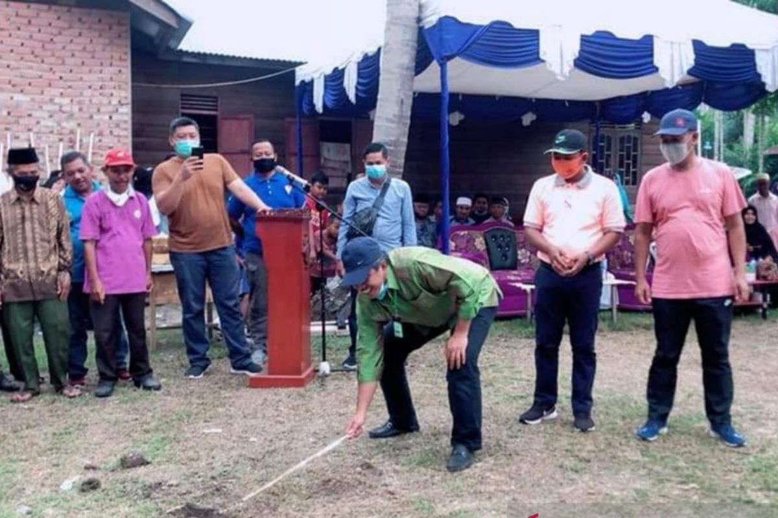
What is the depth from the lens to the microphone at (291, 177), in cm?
569.9
